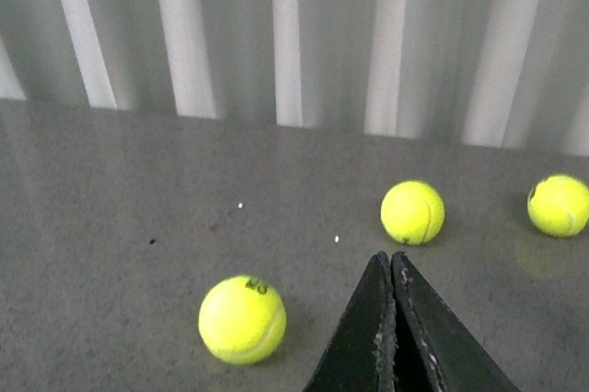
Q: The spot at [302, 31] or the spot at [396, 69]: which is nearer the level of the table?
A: the spot at [396, 69]
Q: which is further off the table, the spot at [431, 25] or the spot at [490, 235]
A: the spot at [431, 25]
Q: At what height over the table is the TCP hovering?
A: around 0.276 m
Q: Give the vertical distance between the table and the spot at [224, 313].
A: around 0.057 m
